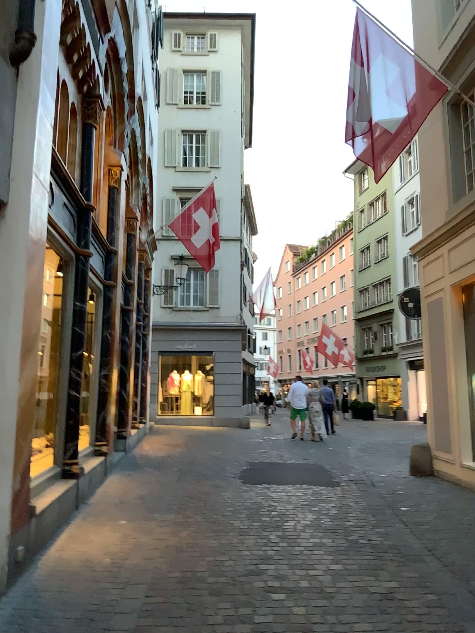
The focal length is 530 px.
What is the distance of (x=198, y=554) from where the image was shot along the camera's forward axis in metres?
4.19

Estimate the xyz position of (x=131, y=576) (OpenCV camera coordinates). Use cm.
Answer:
(-75, 191, 377)

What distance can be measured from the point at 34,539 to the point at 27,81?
139 inches

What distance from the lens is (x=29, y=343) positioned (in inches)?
144

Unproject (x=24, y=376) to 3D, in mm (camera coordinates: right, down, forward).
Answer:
(-1465, 458, 3645)

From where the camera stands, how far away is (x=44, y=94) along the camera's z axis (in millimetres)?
4004

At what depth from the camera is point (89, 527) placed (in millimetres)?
4840

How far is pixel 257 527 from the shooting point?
16.0 feet

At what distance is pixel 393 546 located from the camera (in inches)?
173

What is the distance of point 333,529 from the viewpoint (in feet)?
15.8

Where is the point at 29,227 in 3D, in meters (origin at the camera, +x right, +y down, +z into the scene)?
(-1.40, -0.56, 3.57)

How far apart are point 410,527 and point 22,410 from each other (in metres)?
3.64

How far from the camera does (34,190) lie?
3623mm

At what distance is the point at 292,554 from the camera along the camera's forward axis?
165 inches
